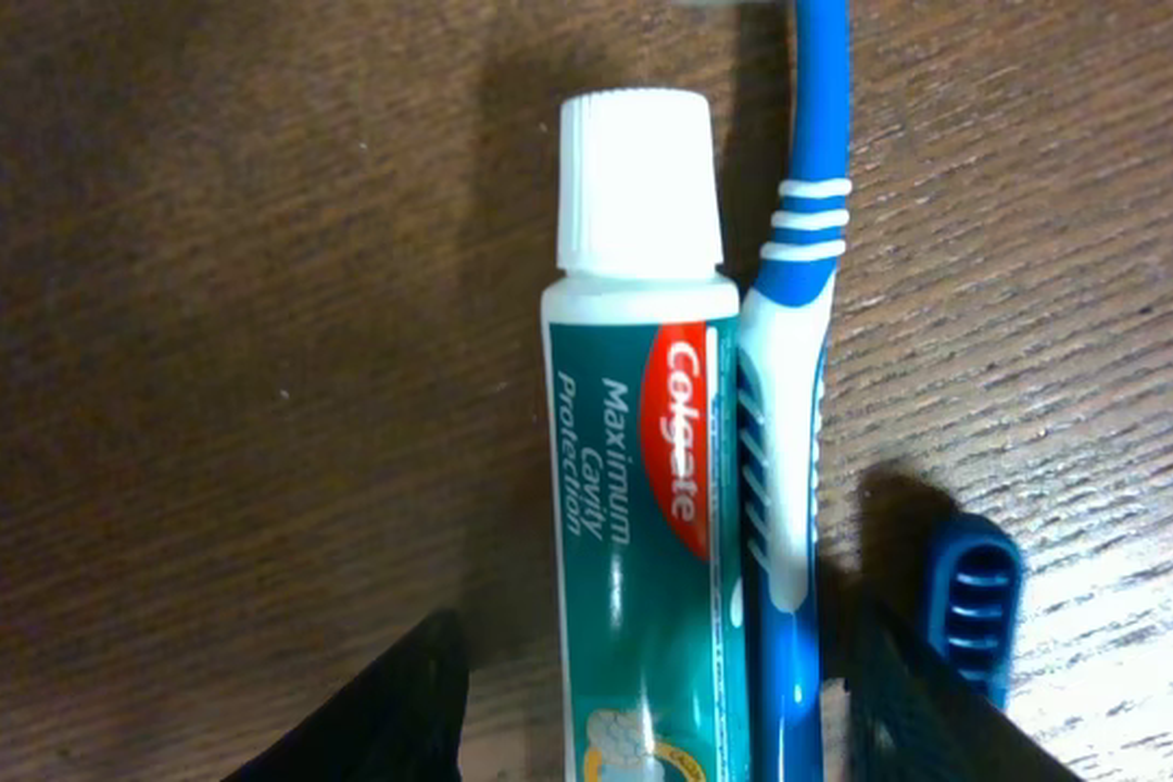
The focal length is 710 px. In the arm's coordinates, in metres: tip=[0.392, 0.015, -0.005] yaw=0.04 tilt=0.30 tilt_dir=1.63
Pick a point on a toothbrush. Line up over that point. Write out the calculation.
Toothbrush: pixel (783, 322)
Spot straight below the gripper: (628, 647)
Offset right in the image ≈ 0.018 m
Offset up in the image ≈ 0.043 m
Image right, in the arm's axes = (cos(yaw), sin(yaw)) = (cos(0.04), sin(0.04)) = (0.999, 0.040)
Image up, in the arm's axes = (-sin(yaw), cos(yaw)) = (-0.040, 0.999)
Move = offset right × image right + offset up × image up = 0.018 × (0.999, 0.040) + 0.043 × (-0.040, 0.999) = (0.016, 0.044) m
New position = tip + move = (0.392, 0.015) + (0.016, 0.044) = (0.408, 0.059) m
Length of the move = √(0.016² + 0.044²) = 0.047 m
Lined up before the move (within 0.02 m)? 0.047 ≥ 0.02, so no
